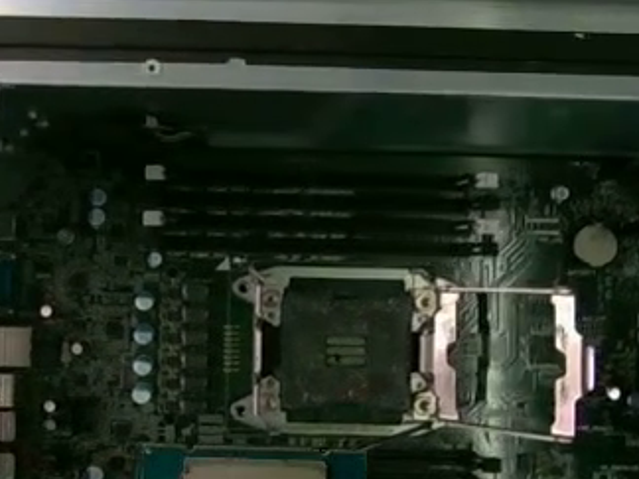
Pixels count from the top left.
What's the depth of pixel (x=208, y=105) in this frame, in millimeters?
Close to 246 millimeters.

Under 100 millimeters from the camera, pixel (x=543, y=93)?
no

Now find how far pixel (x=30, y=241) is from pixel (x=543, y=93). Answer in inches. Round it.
About 9 inches.

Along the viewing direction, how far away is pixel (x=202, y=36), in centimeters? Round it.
Roughly 21 centimeters.

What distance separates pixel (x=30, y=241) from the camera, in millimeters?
342 millimeters.

